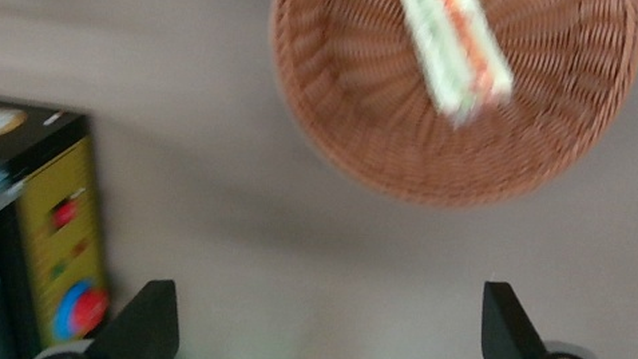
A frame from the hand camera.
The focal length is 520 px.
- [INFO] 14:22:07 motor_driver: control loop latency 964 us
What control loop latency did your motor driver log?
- 964 us
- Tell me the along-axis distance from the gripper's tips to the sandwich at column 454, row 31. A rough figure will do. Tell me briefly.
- Looks like 22 cm.
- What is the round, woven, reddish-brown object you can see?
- It's a wicker basket.
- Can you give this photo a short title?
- Wicker basket on a pale surface
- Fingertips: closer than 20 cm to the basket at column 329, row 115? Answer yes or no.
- No
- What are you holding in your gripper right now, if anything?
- I'm not holding anything; my gripper is open and empty.
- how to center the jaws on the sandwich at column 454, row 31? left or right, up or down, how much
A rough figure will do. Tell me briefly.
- About 7 cm to the right and 8 cm up.
